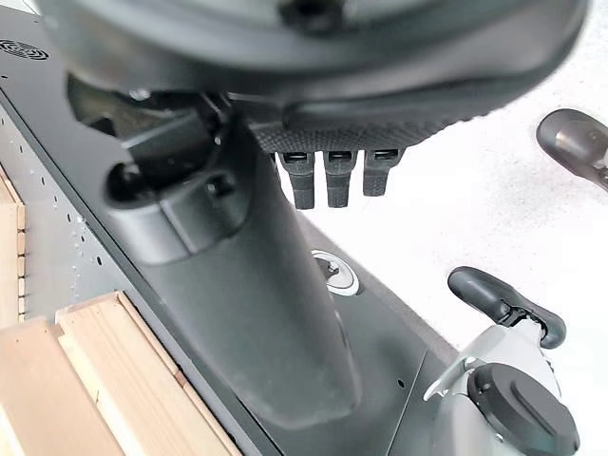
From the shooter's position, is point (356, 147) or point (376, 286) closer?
point (356, 147)

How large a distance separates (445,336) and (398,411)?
0.743 ft

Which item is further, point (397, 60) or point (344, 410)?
point (344, 410)

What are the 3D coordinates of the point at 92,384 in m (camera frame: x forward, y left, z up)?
(0.294, 0.215, -0.153)

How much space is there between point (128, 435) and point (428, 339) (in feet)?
1.71

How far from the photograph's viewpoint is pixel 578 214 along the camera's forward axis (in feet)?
1.41

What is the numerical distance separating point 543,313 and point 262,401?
58.8 centimetres

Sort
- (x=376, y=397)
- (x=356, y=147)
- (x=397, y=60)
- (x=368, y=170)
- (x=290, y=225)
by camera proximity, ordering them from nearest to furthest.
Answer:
(x=397, y=60), (x=290, y=225), (x=356, y=147), (x=368, y=170), (x=376, y=397)

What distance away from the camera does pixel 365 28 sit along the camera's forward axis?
1.64 inches

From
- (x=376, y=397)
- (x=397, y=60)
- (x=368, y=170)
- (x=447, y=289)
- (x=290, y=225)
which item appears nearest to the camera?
(x=397, y=60)

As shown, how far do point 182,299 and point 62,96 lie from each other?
2.676 ft

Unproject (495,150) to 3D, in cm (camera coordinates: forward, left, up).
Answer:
(46.8, -31.5, 13.8)

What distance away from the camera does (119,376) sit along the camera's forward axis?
12.14 inches

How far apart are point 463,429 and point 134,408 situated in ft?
1.02

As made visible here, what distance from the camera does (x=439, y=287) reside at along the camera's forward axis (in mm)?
560

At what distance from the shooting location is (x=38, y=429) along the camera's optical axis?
0.821 ft

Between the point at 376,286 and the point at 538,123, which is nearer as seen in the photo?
the point at 538,123

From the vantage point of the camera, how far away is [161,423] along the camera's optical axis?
292 mm

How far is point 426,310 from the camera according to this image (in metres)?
0.58

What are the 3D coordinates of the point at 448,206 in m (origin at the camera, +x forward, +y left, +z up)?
(0.525, -0.269, 0.053)

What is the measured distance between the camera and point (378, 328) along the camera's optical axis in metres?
0.54

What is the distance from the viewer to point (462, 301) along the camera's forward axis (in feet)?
1.78

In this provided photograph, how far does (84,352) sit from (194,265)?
0.36m
